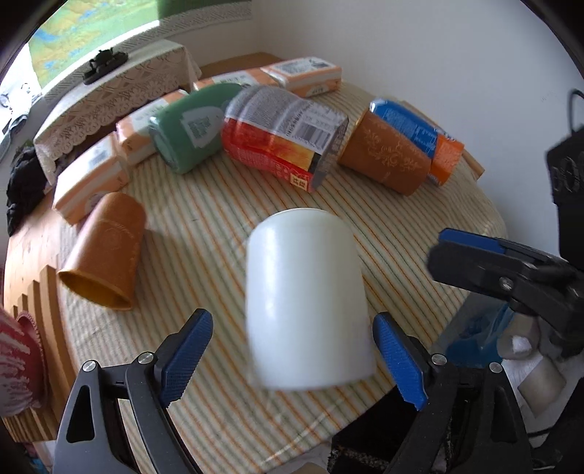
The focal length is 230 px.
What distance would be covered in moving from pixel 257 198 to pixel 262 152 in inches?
2.00

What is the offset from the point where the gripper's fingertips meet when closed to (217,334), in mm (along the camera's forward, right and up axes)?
(27, -58, -32)

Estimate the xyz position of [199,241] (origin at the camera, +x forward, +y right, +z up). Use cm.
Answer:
(19.0, -8.4, 0.7)

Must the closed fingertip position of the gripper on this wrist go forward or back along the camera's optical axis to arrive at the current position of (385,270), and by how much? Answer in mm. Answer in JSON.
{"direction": "forward", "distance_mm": 59}

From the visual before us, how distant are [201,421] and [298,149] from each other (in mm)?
227

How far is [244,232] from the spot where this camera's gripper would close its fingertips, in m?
0.092

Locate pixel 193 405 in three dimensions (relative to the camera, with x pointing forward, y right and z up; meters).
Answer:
(0.130, -0.077, -0.122)

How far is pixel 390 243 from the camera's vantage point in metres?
0.202

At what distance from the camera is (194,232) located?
193mm

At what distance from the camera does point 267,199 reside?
0.214m

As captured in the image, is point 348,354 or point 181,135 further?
point 181,135

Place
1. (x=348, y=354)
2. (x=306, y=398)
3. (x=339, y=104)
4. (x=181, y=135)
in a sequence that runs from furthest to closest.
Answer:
(x=339, y=104)
(x=181, y=135)
(x=306, y=398)
(x=348, y=354)

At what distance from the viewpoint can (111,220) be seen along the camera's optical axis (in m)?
0.132

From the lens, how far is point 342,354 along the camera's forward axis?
95 mm

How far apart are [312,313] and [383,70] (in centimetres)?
108.7

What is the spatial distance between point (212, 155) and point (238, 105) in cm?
9.2

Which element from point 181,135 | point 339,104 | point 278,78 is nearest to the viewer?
point 181,135

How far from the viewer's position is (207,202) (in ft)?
0.682

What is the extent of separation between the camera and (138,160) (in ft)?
0.727

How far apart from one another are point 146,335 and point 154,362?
114 mm

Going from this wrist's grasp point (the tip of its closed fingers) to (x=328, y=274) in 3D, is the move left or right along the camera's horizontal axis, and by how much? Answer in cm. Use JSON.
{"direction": "right", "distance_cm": 1.8}

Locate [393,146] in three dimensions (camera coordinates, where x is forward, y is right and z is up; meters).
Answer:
(0.183, 0.096, 0.098)

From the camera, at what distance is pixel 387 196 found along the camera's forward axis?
228 mm

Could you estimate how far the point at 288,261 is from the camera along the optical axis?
0.114 metres

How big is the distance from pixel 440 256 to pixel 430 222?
6.50 inches

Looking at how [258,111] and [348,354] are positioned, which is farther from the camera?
[258,111]

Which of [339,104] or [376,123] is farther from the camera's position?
[339,104]
